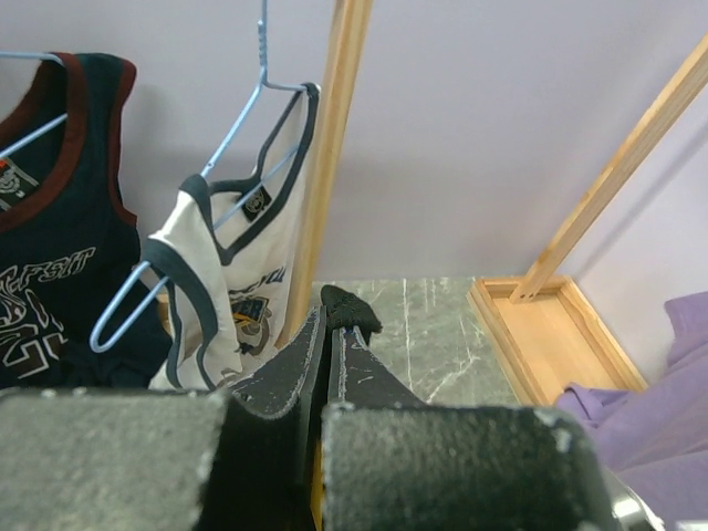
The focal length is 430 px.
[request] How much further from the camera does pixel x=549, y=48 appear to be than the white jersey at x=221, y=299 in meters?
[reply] 0.193
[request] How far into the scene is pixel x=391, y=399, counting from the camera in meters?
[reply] 0.075
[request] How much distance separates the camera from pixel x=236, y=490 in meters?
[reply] 0.041
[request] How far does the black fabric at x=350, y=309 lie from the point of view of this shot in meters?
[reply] 0.141
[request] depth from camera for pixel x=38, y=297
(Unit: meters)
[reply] 0.533
